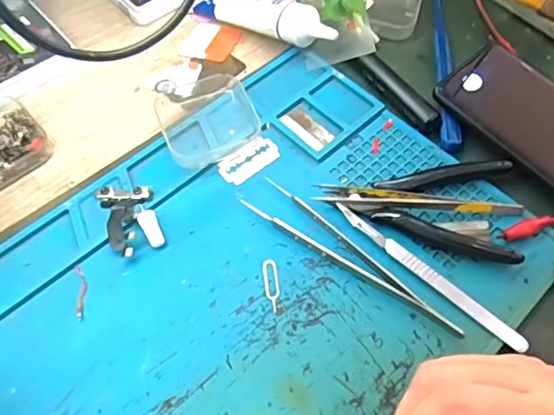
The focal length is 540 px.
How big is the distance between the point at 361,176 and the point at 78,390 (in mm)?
210

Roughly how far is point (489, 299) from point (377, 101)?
0.160m

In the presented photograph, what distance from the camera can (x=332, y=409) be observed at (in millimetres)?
284

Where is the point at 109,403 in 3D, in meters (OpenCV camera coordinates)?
(-0.087, 0.103, 0.290)

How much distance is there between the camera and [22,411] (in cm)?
29.0

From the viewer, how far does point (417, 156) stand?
36.6 centimetres

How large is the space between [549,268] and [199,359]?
0.696 feet

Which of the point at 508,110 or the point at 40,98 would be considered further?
the point at 40,98

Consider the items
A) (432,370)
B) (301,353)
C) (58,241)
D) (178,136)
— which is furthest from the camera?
(178,136)

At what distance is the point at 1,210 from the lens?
1.173ft

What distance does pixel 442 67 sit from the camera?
400mm

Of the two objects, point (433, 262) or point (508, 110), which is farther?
point (508, 110)

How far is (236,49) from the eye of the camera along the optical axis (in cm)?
42.5

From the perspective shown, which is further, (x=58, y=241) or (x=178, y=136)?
(x=178, y=136)

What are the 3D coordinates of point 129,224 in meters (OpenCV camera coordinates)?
(-0.090, 0.011, 0.338)

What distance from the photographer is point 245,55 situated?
0.424m

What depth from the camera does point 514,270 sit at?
31.9 cm

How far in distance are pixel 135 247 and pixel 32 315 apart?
0.218 feet

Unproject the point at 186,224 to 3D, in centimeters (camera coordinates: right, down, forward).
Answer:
(-5.6, 1.0, 34.4)

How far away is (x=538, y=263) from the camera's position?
320 mm

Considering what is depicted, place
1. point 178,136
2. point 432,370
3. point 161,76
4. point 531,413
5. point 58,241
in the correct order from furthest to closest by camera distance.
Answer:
point 161,76, point 178,136, point 58,241, point 432,370, point 531,413

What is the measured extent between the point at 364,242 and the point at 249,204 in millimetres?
77

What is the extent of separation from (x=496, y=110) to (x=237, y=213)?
18.7 centimetres
